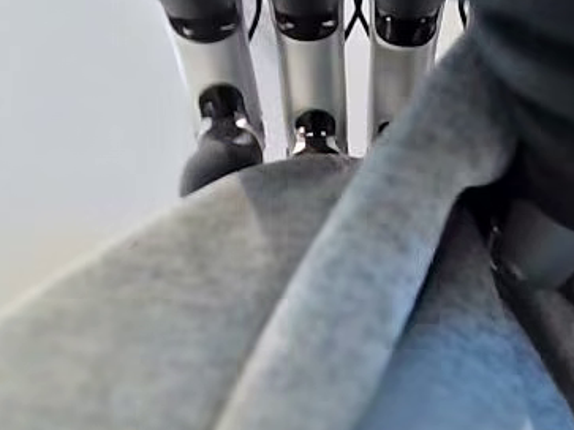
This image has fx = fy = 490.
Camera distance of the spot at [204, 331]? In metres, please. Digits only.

0.066

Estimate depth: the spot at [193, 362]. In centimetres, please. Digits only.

6.3

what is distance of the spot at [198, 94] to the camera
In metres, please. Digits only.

0.124

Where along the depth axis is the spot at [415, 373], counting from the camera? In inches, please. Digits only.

2.6

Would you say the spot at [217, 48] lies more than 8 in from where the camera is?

Nope.

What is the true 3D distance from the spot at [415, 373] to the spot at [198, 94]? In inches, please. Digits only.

3.4

